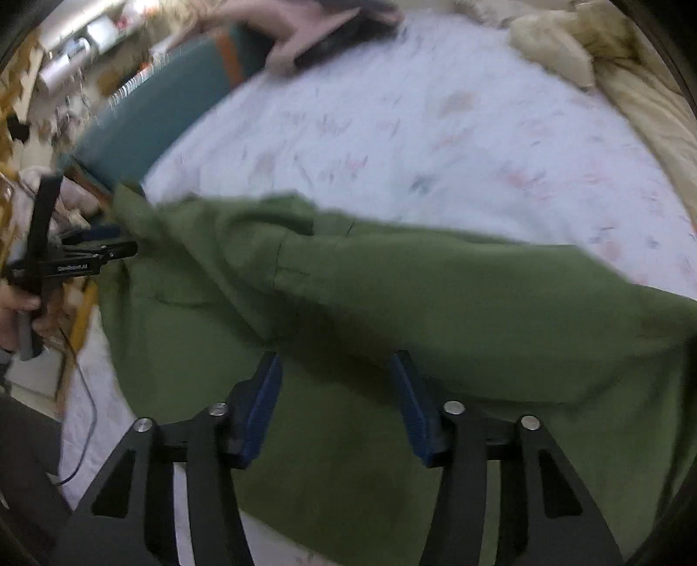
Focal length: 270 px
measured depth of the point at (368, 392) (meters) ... 0.15
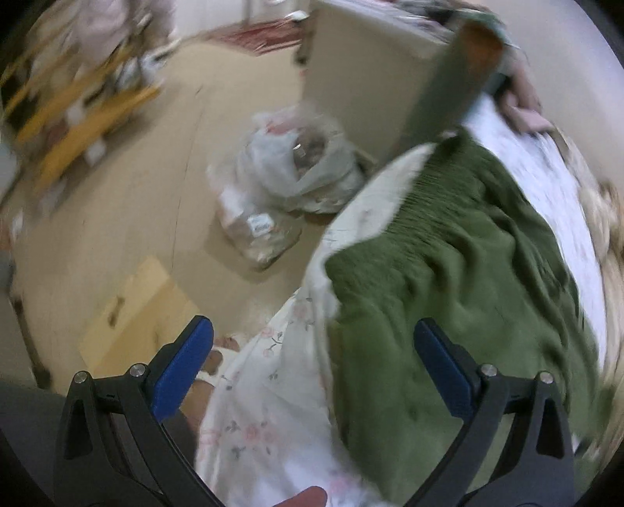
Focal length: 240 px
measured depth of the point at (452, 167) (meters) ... 0.21
